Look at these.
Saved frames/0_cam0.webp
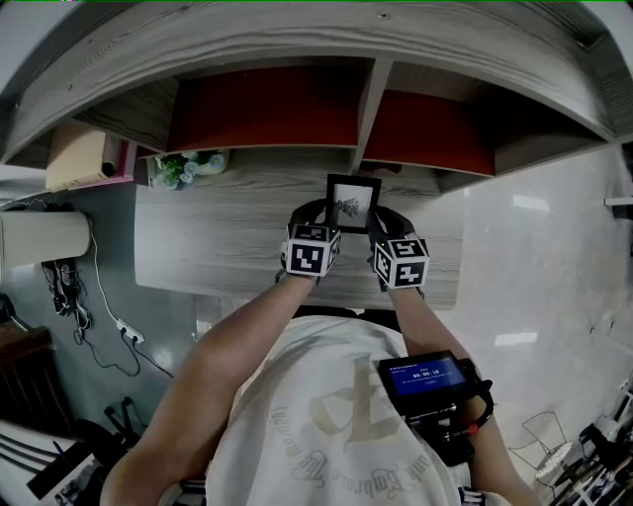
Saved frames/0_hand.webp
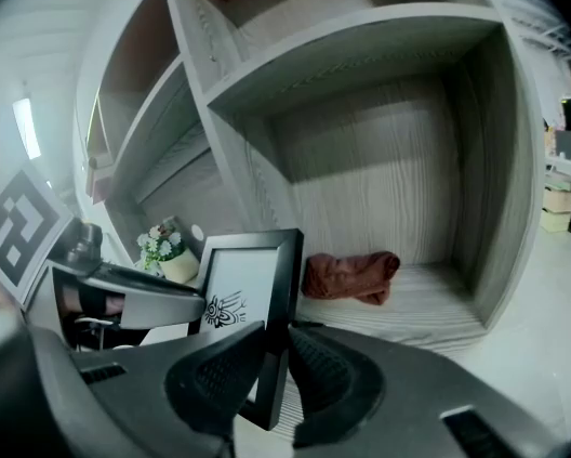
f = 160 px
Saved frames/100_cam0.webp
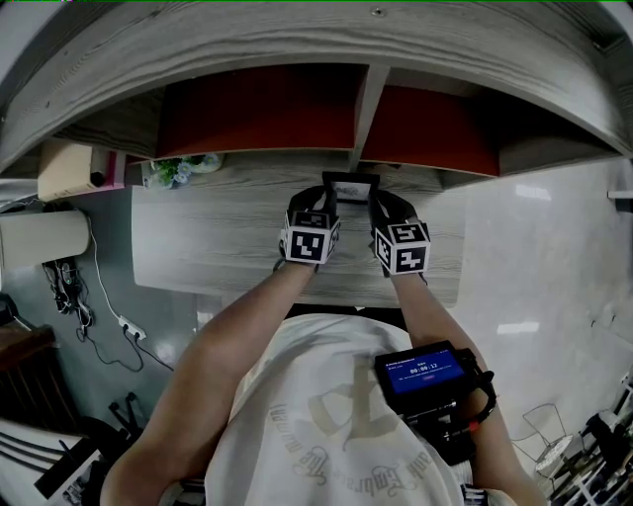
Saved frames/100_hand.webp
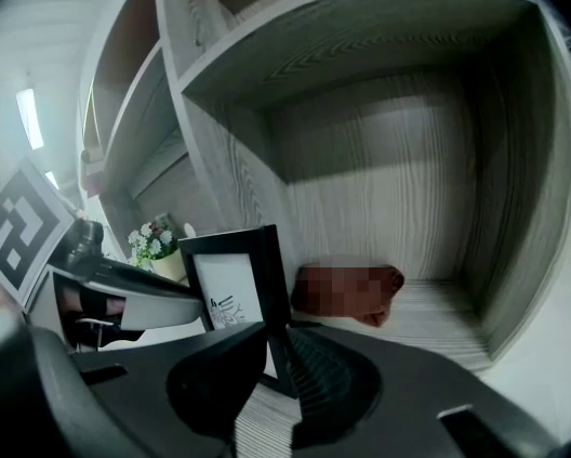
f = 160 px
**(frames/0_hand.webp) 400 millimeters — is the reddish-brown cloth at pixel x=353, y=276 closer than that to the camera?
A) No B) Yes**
B

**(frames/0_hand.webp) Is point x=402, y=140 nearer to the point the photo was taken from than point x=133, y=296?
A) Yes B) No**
B

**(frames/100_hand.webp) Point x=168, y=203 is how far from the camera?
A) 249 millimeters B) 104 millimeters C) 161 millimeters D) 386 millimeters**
D

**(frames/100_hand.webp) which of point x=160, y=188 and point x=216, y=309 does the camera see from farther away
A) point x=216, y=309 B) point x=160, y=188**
B

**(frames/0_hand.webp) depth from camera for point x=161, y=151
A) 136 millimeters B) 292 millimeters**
B

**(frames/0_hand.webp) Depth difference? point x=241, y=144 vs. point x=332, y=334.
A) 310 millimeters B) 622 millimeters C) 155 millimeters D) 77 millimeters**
D

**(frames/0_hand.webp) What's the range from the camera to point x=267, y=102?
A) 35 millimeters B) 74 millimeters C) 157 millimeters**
C

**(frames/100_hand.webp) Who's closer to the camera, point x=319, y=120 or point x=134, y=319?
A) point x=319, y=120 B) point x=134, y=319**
B

